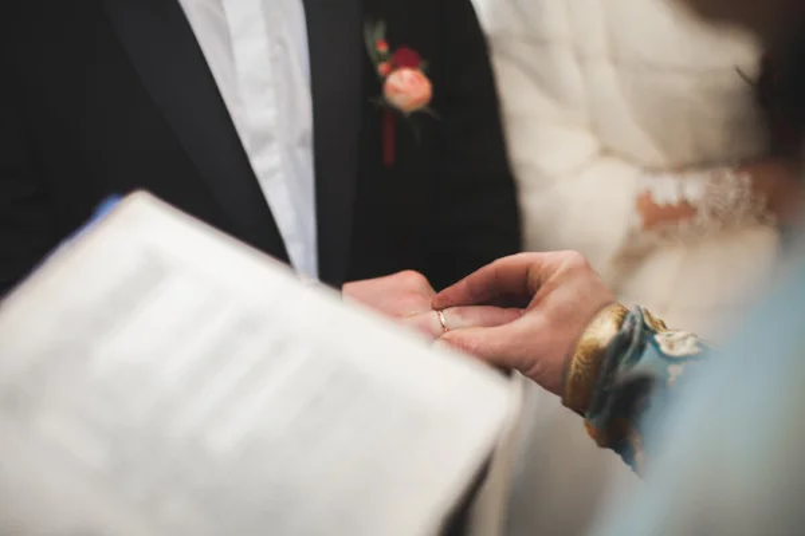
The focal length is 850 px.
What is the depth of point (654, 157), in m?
0.636
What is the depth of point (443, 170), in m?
0.706
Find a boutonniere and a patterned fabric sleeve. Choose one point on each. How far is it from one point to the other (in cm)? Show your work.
Boutonniere: at (397, 85), depth ≈ 69.6 cm
Patterned fabric sleeve: at (637, 381), depth ≈ 55.4 cm
Difference across the image ≈ 27.2 cm
Depth difference = 69.6 − 55.4 = 14.2 cm
Total distance = √(difference across the image² + depth difference²) = √(27.2² + 14.2²) = 30.7 cm
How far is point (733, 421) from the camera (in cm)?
46.4
